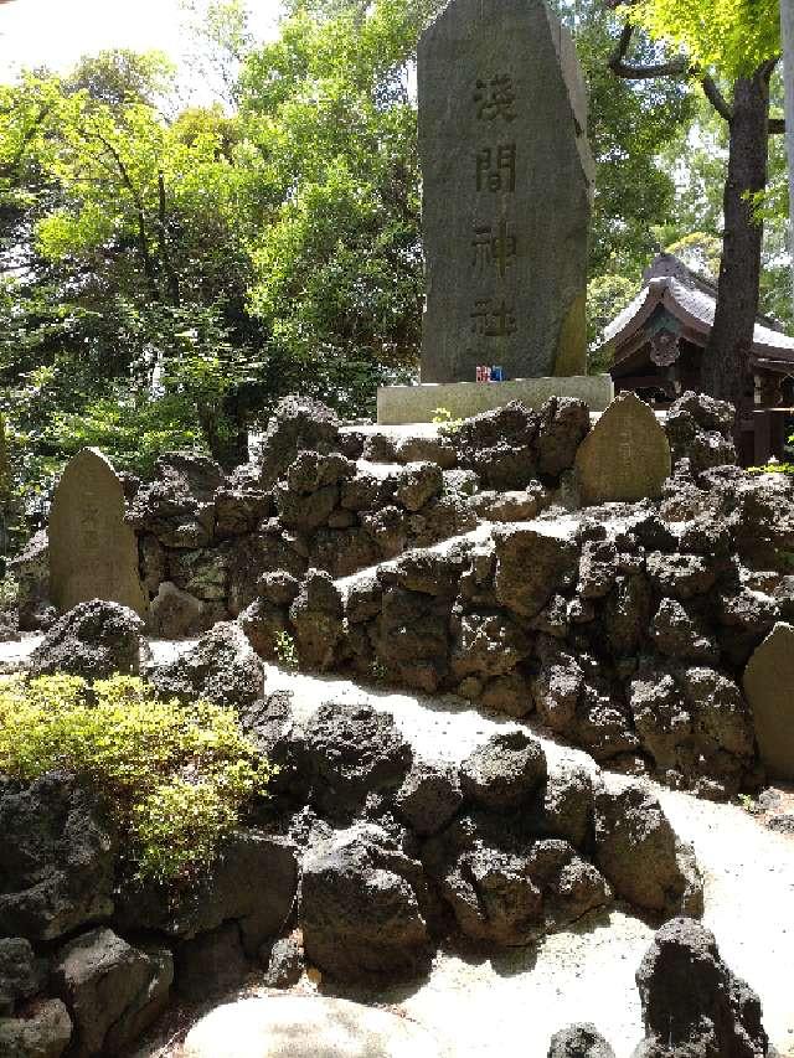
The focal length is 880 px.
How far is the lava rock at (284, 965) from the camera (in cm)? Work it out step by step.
Edge pixels: (284, 937), (284, 988)
Actual span ≈ 22.2 cm
Span in pixels = 988 - 937 = 51 px
Distance from the camera = focal length · actual span / span in pixels = 880 · 22.2 / 51 = 383.1 cm
